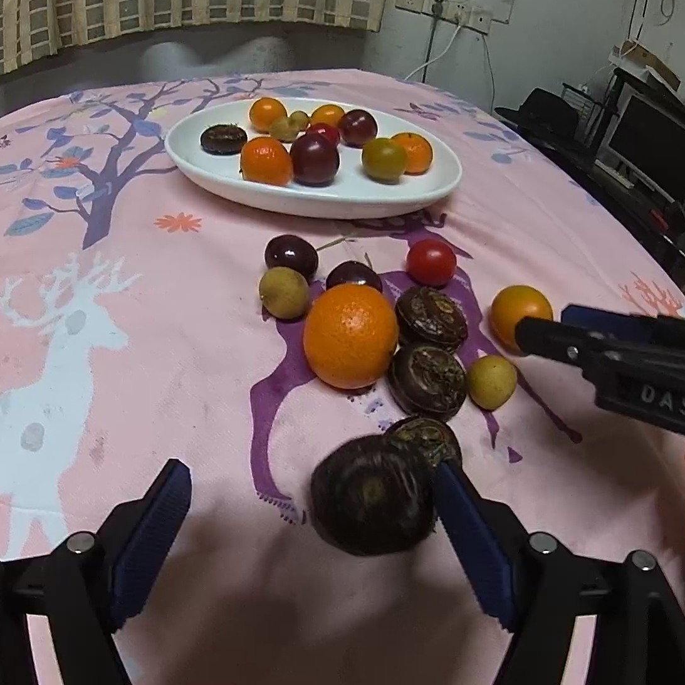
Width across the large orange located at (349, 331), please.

1.5 in.

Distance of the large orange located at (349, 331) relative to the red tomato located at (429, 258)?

4.0 in.

